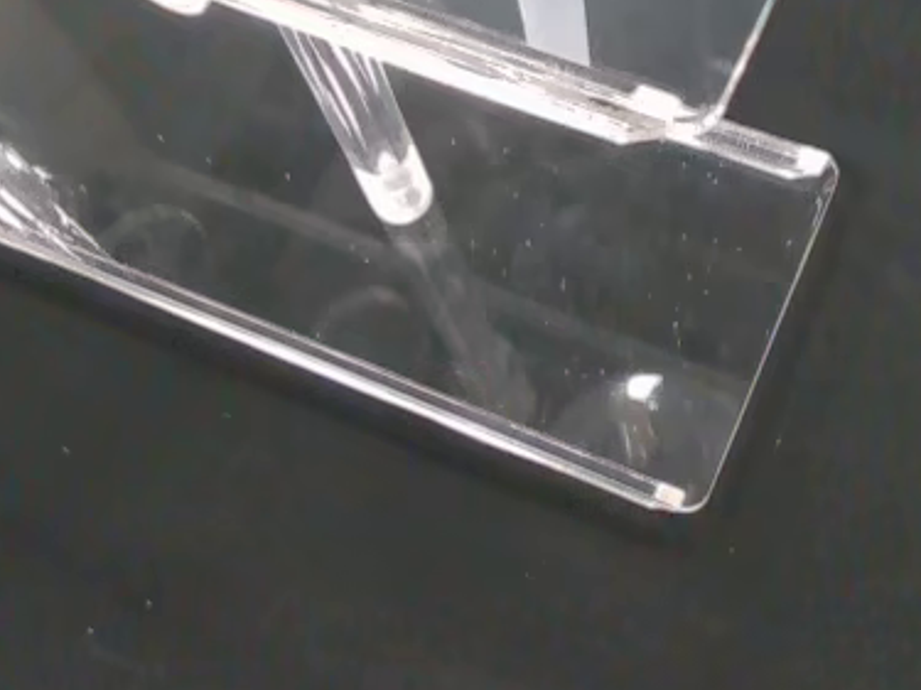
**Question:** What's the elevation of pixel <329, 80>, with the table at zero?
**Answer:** 7 centimetres

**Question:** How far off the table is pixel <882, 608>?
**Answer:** 0 centimetres

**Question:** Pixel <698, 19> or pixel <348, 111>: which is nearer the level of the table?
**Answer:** pixel <348, 111>

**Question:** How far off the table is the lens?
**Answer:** 35 centimetres

